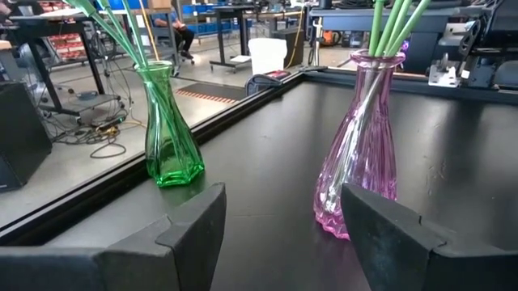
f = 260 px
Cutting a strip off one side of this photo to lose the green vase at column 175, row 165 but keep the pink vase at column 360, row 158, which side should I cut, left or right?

left

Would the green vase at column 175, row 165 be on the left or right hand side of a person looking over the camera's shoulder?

left

